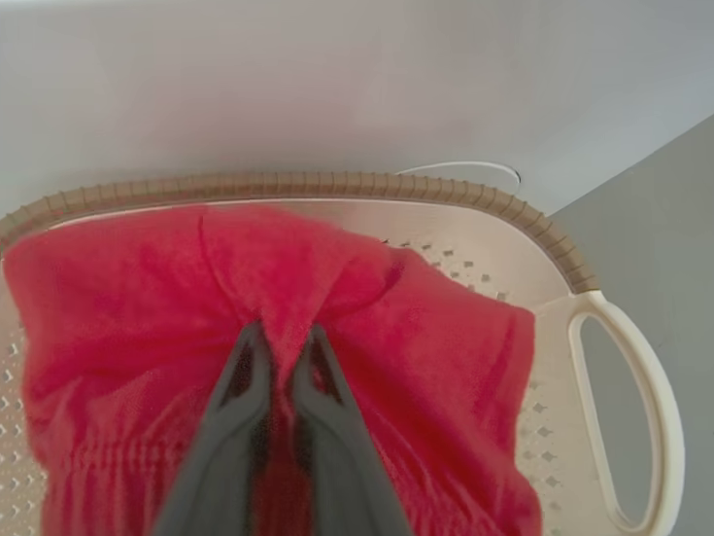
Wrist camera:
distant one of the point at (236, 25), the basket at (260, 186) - The basket at (260, 186)
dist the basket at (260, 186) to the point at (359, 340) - 13.9 cm
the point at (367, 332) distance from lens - 10.7 cm
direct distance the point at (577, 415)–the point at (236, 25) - 19.7 cm
